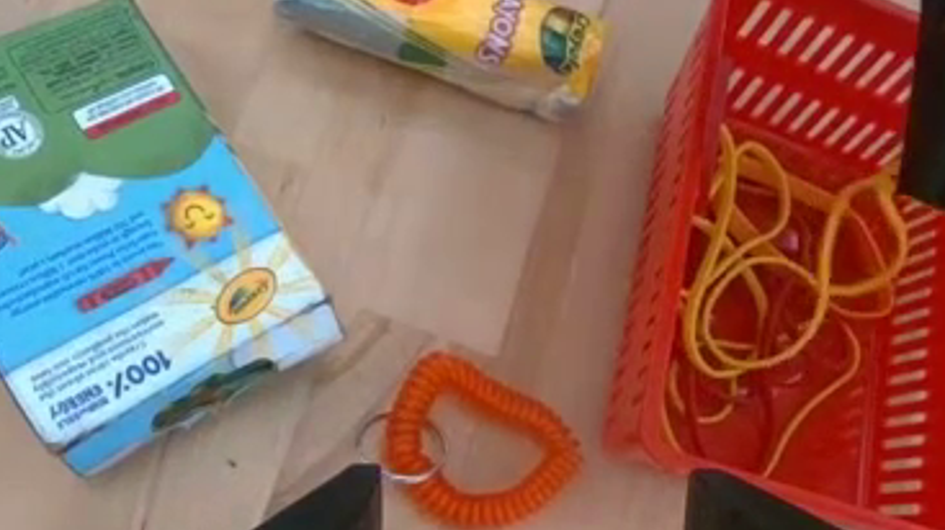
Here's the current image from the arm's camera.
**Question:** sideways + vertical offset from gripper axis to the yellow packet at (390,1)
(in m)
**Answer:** 0.03 metres to the left; 0.07 metres up

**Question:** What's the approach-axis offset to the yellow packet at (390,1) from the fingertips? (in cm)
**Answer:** 16 centimetres

